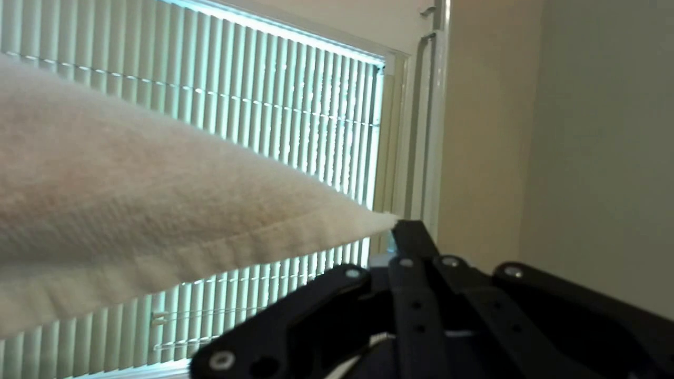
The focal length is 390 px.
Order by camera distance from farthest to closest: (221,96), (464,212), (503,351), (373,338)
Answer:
1. (464,212)
2. (221,96)
3. (373,338)
4. (503,351)

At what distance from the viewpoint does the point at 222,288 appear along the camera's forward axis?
2.203 feet

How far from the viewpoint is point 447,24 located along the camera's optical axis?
793 mm

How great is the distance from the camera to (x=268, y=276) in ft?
2.356

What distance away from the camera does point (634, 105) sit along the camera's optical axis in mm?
776

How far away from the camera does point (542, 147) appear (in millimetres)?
940

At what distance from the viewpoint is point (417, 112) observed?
2.616ft

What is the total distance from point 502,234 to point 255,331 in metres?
0.962

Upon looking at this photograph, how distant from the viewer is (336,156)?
77.4 centimetres

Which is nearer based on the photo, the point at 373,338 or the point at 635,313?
the point at 635,313

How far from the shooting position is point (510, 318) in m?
0.091

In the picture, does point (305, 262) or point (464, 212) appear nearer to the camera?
point (305, 262)

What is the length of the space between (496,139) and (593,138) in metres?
0.195

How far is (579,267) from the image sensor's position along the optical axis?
846 mm

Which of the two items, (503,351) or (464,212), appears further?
(464,212)

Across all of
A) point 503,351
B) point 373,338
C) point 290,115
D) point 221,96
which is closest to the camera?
point 503,351

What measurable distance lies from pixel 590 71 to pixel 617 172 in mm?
237

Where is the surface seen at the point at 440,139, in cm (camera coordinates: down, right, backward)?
(-11.0, 21.1, -80.9)

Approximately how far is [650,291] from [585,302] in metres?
0.829

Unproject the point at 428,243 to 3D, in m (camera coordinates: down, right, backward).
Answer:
(0.019, 0.033, -0.142)

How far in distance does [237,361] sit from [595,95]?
0.987 meters

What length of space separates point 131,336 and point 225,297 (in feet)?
0.492

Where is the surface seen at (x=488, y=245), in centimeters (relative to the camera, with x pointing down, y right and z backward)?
(12.8, 36.2, -93.8)
